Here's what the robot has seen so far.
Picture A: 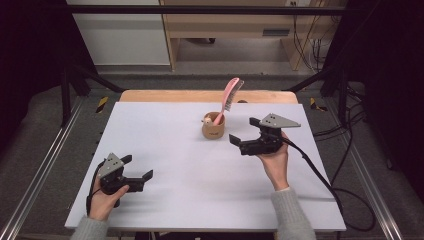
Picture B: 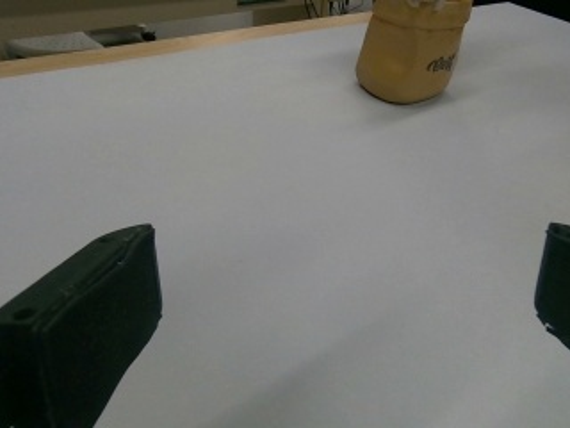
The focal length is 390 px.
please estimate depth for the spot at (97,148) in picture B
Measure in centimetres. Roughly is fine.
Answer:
Approximately 25 cm
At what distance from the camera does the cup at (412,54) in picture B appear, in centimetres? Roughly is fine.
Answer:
Approximately 29 cm
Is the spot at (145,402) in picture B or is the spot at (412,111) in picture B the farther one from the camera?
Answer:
The spot at (412,111) in picture B
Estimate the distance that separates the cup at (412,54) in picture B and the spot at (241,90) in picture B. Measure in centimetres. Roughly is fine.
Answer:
Approximately 14 cm
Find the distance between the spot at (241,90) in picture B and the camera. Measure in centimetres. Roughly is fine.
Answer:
Approximately 32 cm
